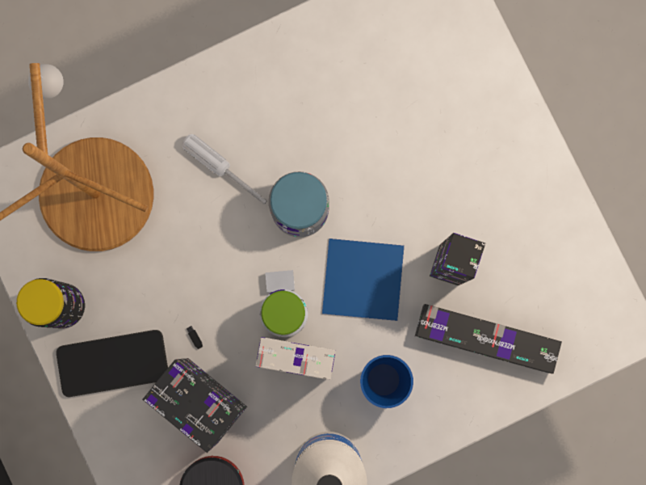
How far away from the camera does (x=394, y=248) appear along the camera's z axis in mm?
1779

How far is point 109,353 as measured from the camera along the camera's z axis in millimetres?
1763

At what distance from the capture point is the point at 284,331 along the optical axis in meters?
1.68

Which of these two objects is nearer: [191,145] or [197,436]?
[197,436]

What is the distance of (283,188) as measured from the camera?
1.68 metres

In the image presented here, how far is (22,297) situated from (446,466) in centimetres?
104.2

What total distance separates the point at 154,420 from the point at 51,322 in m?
0.22

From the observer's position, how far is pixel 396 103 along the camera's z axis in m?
1.80

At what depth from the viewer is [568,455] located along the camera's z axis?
2.41 m

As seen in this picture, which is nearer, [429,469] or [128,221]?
[128,221]

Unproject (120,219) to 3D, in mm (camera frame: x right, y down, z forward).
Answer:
(-274, -31, 1772)

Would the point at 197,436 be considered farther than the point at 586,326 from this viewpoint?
No

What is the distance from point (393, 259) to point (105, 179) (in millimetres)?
406

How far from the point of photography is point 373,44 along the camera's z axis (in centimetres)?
180.5

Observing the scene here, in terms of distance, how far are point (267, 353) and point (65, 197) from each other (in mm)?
384

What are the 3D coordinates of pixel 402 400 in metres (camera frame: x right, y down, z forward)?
(0.102, 0.202, 1.672)

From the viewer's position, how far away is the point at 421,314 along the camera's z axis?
1764mm
